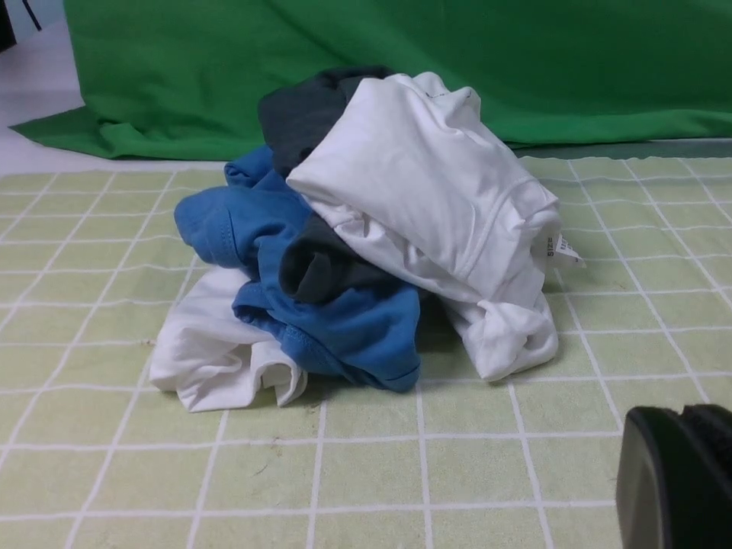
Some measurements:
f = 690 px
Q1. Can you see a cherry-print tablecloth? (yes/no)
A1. No

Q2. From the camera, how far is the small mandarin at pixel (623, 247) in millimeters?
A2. I can't spot any small mandarin.

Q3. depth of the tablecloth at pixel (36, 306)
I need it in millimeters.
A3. 430 millimetres

